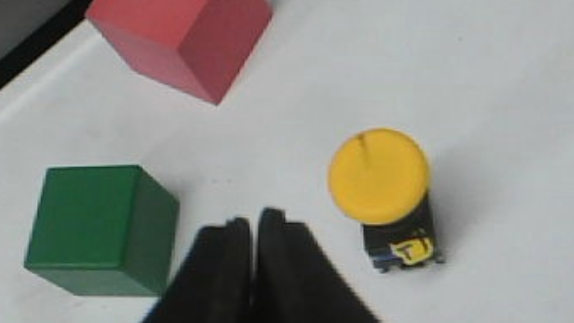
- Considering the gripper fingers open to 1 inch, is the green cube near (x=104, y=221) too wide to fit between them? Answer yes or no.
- Yes.
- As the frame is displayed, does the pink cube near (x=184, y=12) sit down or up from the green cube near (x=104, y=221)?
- Up.
